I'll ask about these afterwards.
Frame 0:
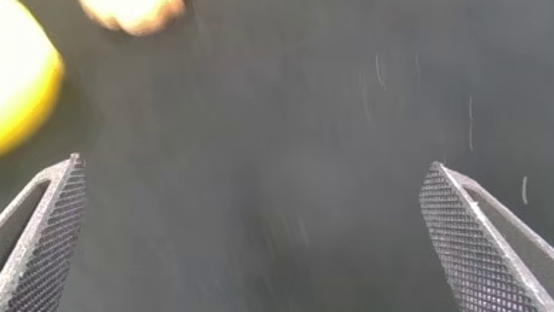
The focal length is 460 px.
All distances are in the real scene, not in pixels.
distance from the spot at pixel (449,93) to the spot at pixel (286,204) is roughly 0.116 meters
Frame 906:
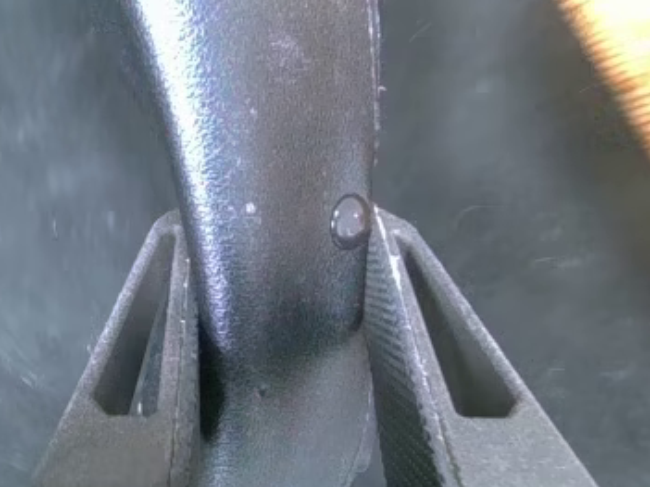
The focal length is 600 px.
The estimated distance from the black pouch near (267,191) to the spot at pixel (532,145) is 0.111 meters.
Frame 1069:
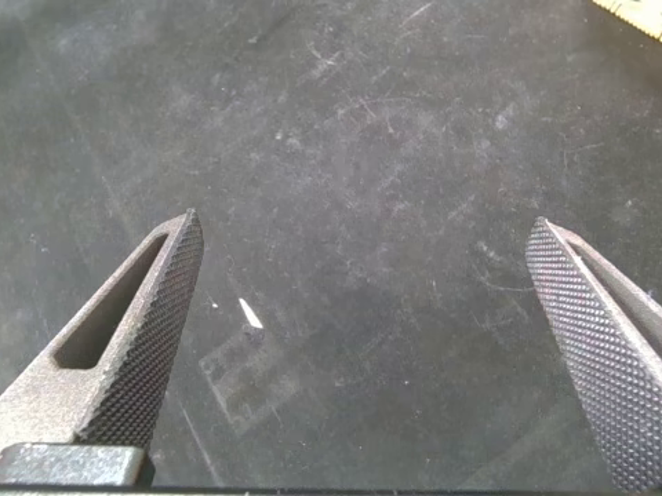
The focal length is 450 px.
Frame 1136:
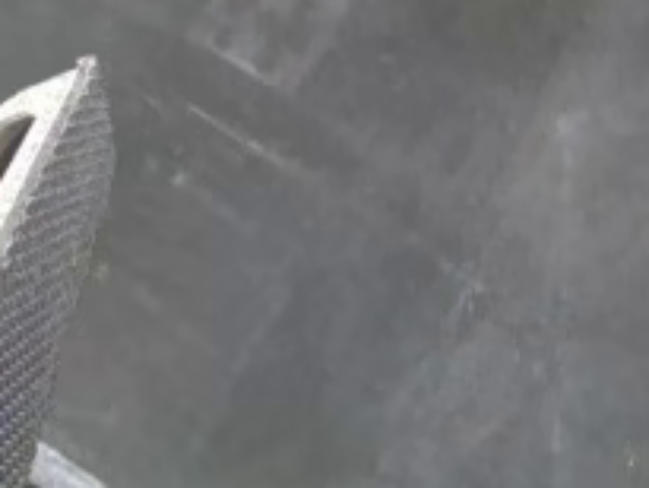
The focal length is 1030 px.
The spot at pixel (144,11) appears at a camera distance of 0.400 meters.
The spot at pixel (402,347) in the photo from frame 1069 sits 0.231 meters from the camera.
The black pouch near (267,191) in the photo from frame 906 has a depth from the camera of 0.094 meters.
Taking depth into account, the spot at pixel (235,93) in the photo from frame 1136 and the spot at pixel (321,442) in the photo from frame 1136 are 0.130 meters apart.
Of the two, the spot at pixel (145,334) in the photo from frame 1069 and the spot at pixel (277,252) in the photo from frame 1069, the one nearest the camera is the spot at pixel (145,334) in the photo from frame 1069.
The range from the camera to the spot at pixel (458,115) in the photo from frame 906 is 0.172 meters.
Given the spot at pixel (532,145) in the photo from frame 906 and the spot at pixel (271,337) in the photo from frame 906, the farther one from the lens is the spot at pixel (532,145) in the photo from frame 906.
